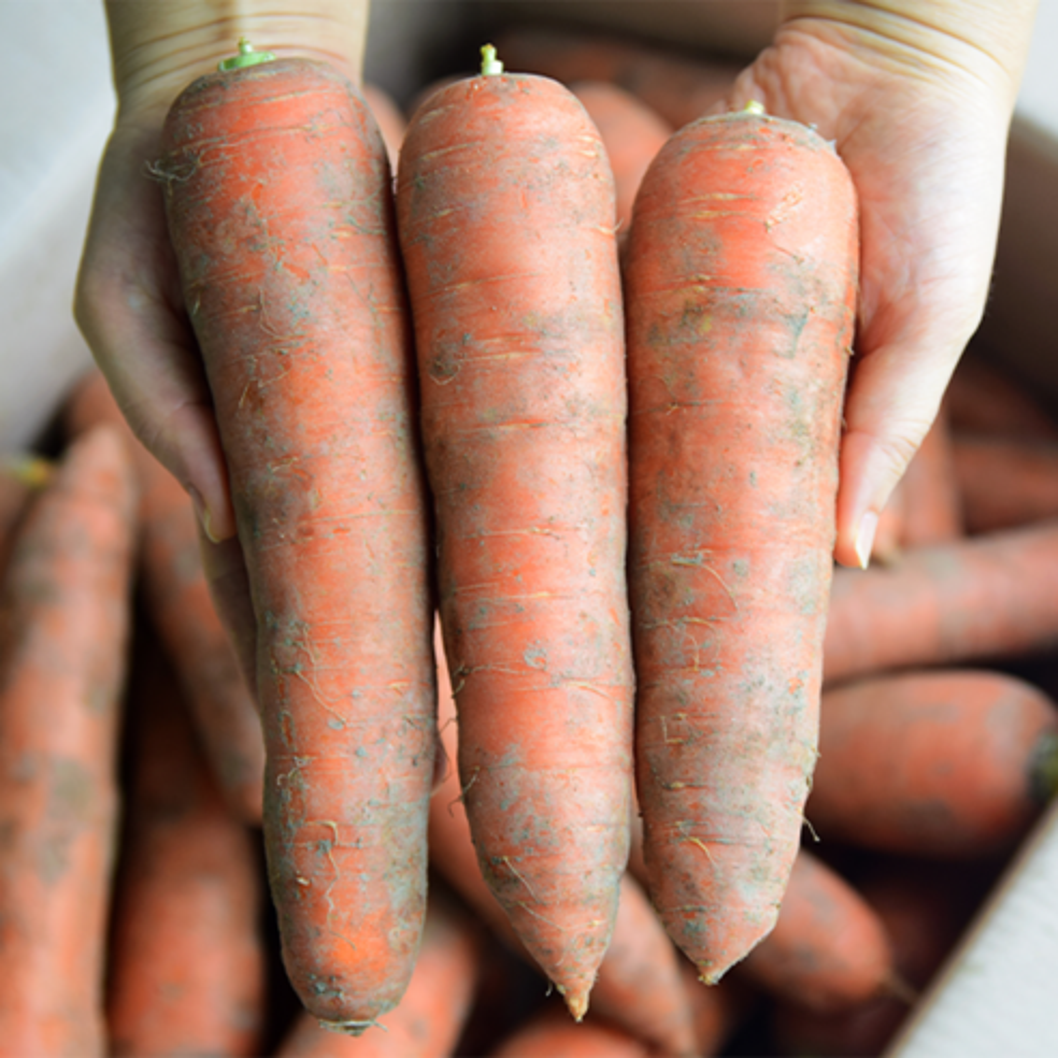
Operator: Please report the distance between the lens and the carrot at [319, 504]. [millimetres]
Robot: 355
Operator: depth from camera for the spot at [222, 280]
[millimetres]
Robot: 359
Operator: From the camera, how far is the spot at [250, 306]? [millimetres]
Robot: 357
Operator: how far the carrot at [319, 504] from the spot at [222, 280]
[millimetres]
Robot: 58
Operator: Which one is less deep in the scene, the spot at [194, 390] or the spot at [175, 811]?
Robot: spot at [194, 390]
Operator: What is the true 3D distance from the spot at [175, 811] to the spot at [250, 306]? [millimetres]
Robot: 184
